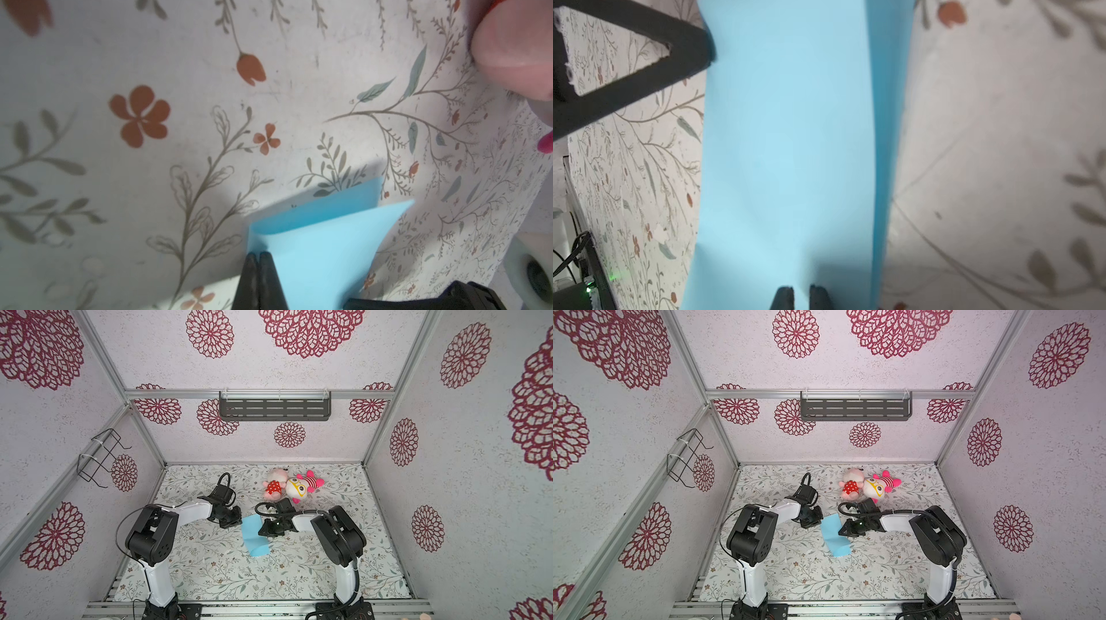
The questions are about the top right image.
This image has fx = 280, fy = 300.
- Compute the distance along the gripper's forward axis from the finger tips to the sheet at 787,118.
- ~1.1 in
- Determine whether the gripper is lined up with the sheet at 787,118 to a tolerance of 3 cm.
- No
